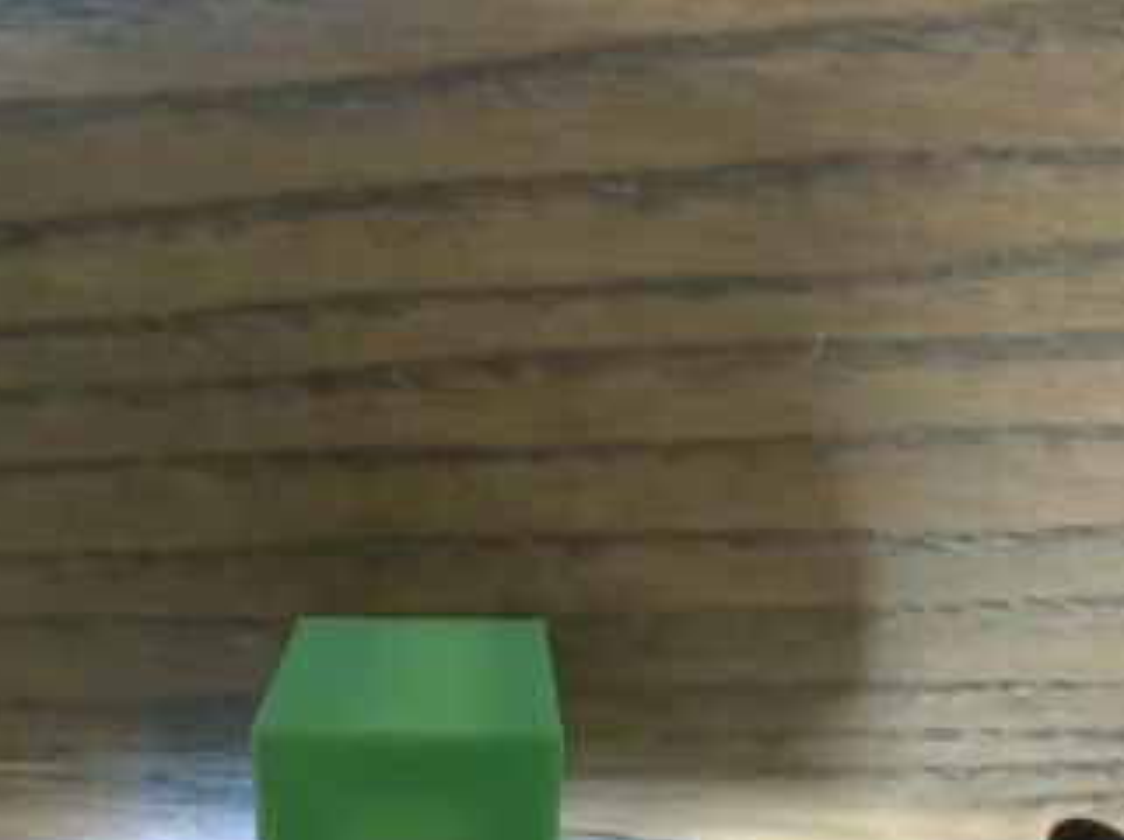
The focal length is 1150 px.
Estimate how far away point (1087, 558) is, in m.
0.121
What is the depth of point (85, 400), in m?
0.116
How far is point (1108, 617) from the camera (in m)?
0.122
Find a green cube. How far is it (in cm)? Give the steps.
Pixel: (411, 719)
Opposite edges: (256, 801), (557, 806)
Apparent span = √((557 − 256)² + (806 − 801)²) = 301 px
Real span ≈ 2.5 cm
Depth = focal length × real span / apparent span = 1150 × 2.5 / 301 = 9.6 cm
